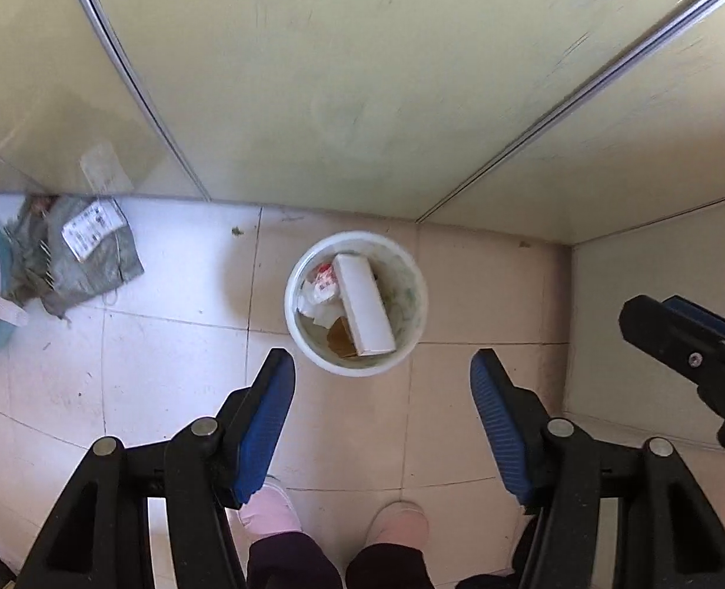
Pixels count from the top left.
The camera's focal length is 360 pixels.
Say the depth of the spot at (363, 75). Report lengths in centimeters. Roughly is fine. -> Somewhere near 24 centimeters.
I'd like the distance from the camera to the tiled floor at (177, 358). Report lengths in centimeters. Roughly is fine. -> Looks like 54 centimeters.
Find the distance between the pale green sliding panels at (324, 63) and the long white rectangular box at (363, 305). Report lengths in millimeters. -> Around 286 millimeters.
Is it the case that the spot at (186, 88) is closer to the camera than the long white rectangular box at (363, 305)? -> yes
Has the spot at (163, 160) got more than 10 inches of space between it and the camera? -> yes
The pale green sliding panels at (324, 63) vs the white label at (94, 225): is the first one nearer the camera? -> yes
